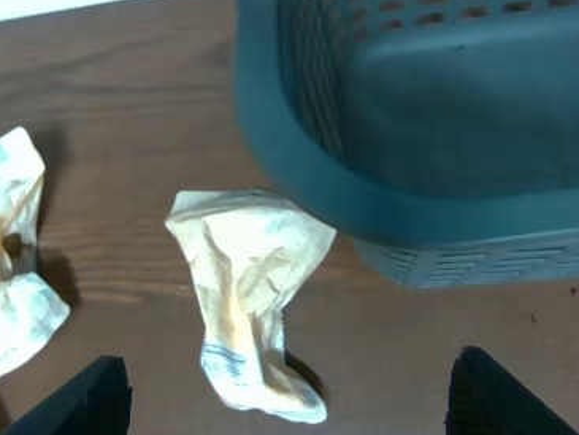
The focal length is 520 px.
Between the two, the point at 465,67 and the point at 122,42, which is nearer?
the point at 465,67

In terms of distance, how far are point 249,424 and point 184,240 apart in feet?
0.50

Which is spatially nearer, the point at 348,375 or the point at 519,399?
the point at 519,399

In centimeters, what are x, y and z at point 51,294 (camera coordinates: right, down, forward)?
(-19.9, 6.4, 42.0)

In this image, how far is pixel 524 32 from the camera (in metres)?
0.46

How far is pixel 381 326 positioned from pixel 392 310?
0.02 meters

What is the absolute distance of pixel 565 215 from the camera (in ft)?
0.52

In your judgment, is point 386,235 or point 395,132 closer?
point 386,235

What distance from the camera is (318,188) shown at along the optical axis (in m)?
0.18

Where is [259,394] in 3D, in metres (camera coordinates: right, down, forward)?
(-0.022, 0.123, 0.362)

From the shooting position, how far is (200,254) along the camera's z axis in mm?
400

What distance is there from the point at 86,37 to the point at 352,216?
0.51 metres

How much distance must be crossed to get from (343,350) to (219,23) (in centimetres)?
36.1

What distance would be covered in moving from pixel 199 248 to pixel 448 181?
0.674 feet

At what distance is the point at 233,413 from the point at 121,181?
0.787ft

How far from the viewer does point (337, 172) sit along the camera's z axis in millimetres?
177

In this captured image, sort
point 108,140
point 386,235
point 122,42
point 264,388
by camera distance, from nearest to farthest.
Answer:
point 386,235 < point 264,388 < point 108,140 < point 122,42

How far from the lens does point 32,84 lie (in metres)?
0.55

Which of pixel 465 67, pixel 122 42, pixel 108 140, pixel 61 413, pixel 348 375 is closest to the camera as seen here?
pixel 61 413

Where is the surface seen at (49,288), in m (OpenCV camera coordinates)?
(-0.201, 0.059, 0.420)

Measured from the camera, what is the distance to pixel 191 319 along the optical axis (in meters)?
0.44

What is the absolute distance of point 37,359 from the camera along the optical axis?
441 mm

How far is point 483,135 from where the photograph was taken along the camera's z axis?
43.1 cm
